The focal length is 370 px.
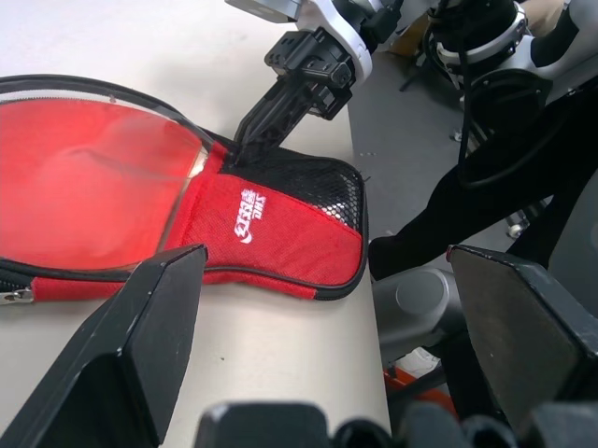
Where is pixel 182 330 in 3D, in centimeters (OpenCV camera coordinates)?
(-2.6, 2.3, 8.2)

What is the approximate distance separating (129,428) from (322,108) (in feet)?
0.756

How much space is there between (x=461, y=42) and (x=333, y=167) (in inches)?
5.53

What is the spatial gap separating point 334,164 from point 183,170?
126 millimetres

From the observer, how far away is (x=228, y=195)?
9.32 inches

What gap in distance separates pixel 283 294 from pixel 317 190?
8.5 centimetres

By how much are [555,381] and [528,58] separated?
306 millimetres

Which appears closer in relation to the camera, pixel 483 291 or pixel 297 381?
pixel 483 291

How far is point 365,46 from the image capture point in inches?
9.74

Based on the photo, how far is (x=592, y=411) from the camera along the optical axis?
5.2cm

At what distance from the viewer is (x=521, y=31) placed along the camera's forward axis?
0.279 meters

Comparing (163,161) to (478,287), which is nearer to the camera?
(478,287)

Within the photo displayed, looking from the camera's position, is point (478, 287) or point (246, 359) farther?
point (246, 359)

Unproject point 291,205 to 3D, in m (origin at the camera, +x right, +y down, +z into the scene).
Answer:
(-0.005, -0.015, 0.255)

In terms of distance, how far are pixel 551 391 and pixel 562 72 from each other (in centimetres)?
30.5

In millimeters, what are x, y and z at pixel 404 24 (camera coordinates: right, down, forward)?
(78, -151, 269)

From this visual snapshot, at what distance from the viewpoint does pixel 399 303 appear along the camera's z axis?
46.0 centimetres

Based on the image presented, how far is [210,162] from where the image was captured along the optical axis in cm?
24.9

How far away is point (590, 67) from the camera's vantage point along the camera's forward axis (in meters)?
0.273

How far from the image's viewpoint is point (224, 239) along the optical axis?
22.0 centimetres

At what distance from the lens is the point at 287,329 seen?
226mm
